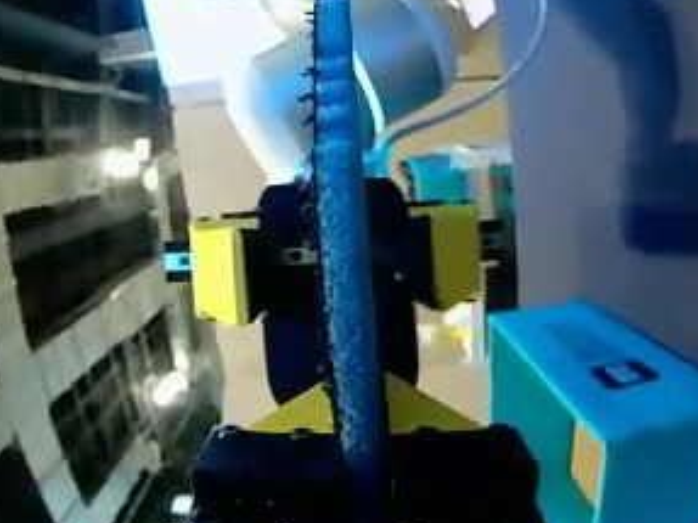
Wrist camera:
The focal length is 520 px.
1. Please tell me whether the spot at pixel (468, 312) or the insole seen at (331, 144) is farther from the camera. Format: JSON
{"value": "spot at pixel (468, 312)"}
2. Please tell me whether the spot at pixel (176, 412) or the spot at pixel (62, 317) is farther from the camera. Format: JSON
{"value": "spot at pixel (176, 412)"}
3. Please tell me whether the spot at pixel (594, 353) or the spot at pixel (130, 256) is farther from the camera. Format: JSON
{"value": "spot at pixel (130, 256)"}
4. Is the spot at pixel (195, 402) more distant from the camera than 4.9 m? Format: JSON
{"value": true}
